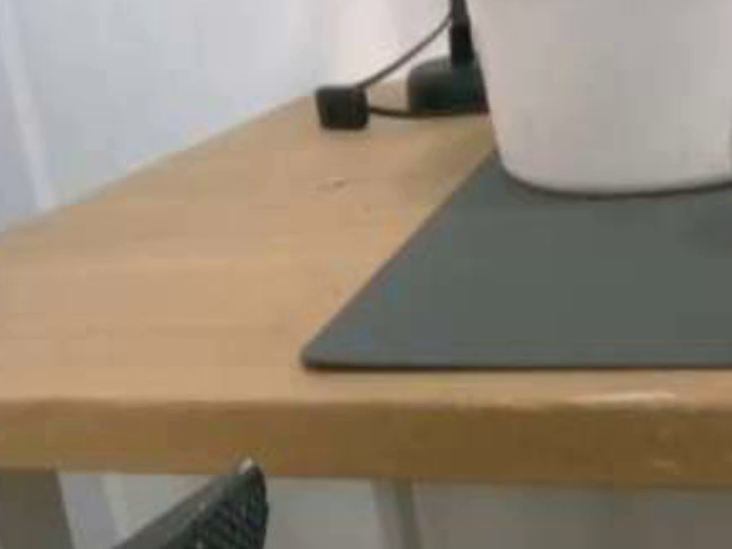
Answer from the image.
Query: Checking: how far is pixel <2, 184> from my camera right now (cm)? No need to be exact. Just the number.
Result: 110
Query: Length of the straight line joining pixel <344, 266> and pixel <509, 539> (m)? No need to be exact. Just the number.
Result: 0.72
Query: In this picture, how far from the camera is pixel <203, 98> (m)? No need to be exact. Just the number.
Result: 1.03
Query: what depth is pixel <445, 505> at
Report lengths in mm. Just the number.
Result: 1076
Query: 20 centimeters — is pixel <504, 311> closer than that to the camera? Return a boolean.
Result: false
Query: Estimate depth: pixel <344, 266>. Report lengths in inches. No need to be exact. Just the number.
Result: 16
